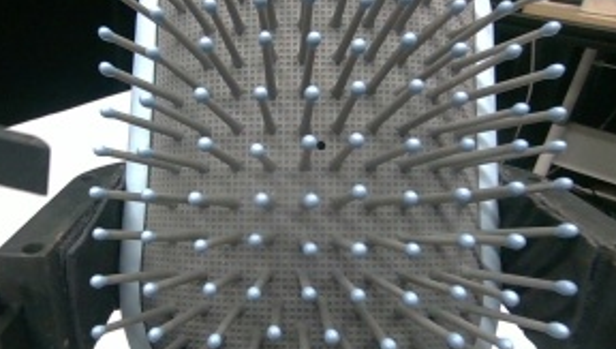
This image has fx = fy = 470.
The point at <48, 50> appears at a camera distance of 102.2 centimeters.
The point at <328, 80> and the point at <229, 347> are 5.2 centimeters apart.
The point at <328, 80> is at a depth of 8.9 centimeters.
Between the point at <229, 347> and the point at <533, 99>, the more distant from the lens is the point at <533, 99>.
The range from the camera to the point at <443, 193> is 8.1 centimeters.
